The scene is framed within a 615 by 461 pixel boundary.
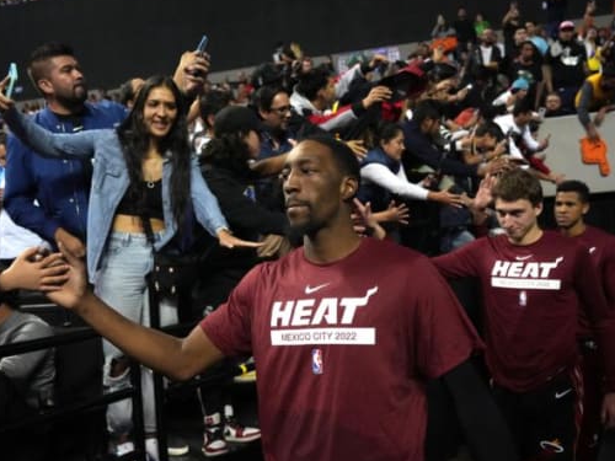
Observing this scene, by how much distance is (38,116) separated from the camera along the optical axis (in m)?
4.01

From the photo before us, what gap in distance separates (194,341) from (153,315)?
1.17 m

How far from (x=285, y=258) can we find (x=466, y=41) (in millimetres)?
14965

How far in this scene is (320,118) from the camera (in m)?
5.58

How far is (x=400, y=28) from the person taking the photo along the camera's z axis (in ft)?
62.9

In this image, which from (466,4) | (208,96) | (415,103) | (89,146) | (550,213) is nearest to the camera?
(89,146)

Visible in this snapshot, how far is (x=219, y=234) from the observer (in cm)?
359

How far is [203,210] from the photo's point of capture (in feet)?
12.3

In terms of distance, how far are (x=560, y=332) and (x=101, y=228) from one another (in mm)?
2578

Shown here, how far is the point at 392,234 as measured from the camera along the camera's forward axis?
537cm

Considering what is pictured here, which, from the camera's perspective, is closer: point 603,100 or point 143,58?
point 603,100

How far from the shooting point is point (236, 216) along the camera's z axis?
4148 mm

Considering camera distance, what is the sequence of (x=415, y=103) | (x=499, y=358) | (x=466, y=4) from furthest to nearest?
(x=466, y=4)
(x=415, y=103)
(x=499, y=358)

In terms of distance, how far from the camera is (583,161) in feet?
36.8

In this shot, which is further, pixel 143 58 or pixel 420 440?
pixel 143 58

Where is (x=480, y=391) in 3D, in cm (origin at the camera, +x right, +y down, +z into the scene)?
(49, 45, 215)

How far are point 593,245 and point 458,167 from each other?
154cm

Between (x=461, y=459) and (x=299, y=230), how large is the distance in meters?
4.20

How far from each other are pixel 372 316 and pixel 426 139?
436 cm

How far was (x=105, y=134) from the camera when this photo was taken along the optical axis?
12.1ft

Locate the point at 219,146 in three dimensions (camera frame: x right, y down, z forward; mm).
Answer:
(-501, -476, 4294)

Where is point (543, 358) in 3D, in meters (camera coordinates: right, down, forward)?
(1.32, 0.72, 4.29)

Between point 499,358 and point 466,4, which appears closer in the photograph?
point 499,358
